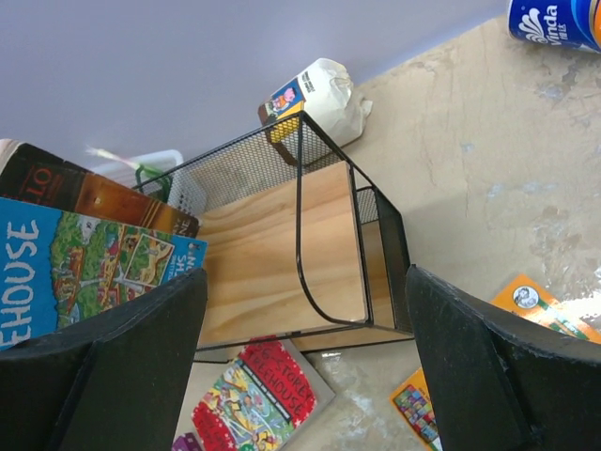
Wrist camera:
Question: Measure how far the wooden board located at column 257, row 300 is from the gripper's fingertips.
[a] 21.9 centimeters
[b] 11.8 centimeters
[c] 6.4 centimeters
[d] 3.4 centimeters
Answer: [a] 21.9 centimeters

